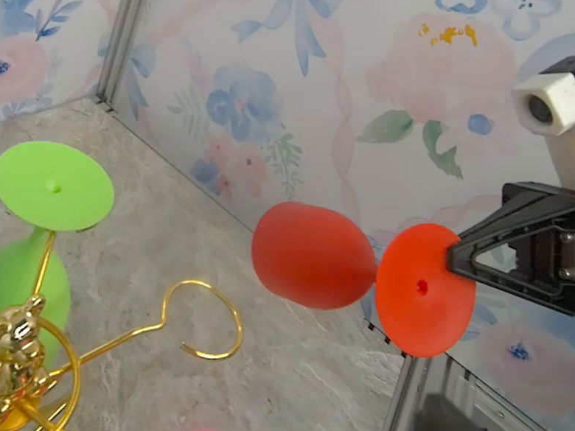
how far away is the spot at pixel (399, 34) from the camera in this shot
Use mm.
Answer:
~712mm.
how far away is the spot at pixel (548, 253) from the camera in this shot
Use mm.
Answer:
~345mm.
how far away is the spot at pixel (358, 202) from the camera in this shot
Use mm.
Answer:
~837mm.
how far away is the spot at pixel (276, 79) from the camera in this shot
Use mm.
Answer:
~812mm.
